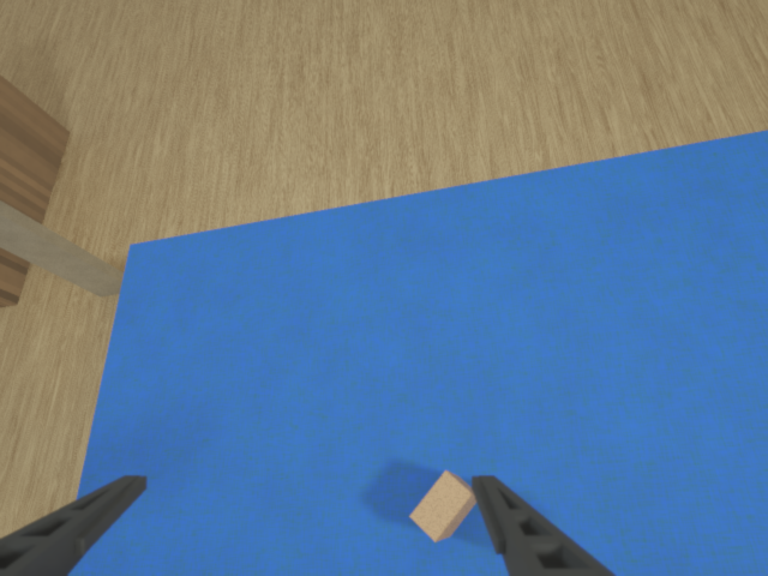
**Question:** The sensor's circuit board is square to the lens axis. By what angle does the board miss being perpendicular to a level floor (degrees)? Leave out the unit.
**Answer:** 62

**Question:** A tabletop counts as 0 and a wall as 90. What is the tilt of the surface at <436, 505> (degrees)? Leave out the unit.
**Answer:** 0

